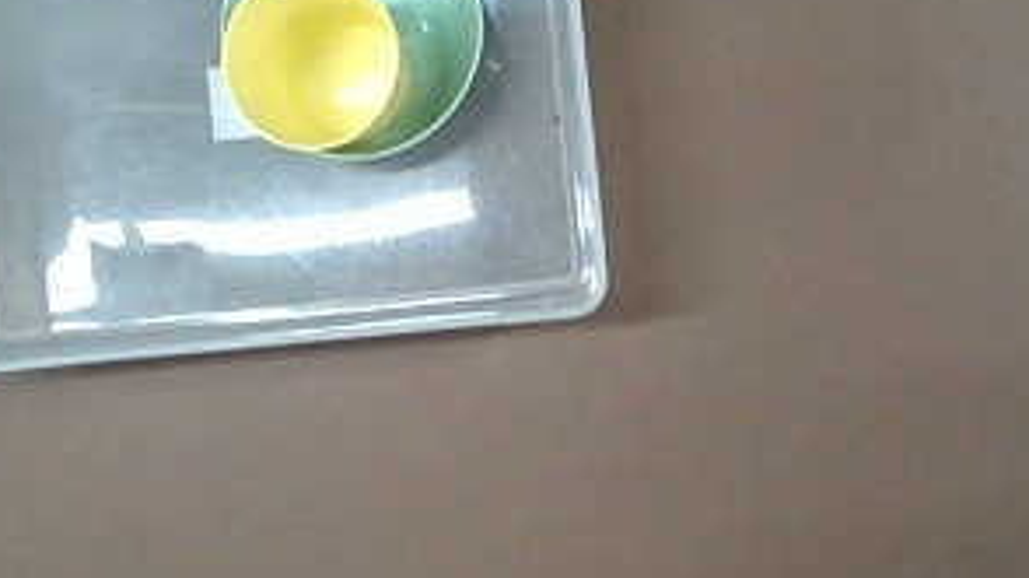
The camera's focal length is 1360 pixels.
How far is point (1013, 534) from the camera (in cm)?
66.6
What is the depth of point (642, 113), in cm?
66.1
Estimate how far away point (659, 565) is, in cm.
66.7
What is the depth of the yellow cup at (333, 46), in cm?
58.5
